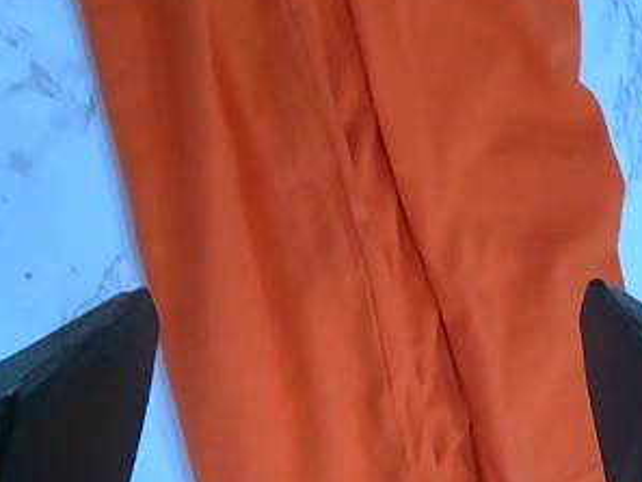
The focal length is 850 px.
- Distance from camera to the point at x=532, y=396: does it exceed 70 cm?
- nope
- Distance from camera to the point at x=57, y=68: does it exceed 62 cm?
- nope
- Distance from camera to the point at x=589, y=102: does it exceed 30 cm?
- yep
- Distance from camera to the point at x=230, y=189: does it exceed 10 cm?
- yep
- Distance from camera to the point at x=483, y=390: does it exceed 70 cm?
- nope
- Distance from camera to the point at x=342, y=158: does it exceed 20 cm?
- yep
